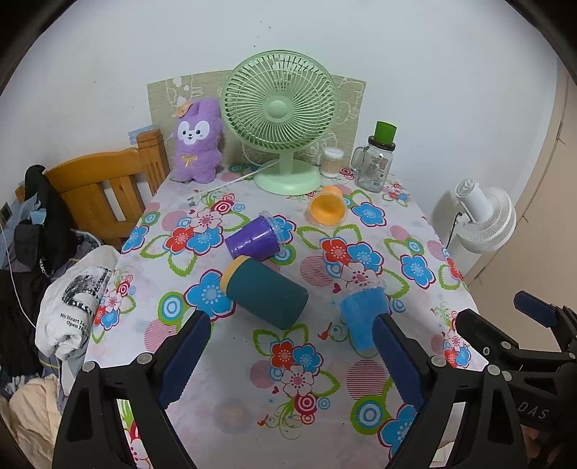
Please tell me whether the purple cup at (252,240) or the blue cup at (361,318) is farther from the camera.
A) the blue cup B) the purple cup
B
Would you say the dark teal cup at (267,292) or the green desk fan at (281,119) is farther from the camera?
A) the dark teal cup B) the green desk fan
B
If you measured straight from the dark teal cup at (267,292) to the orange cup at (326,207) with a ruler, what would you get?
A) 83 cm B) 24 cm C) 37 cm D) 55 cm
B
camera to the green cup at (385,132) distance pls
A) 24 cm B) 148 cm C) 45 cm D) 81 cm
C
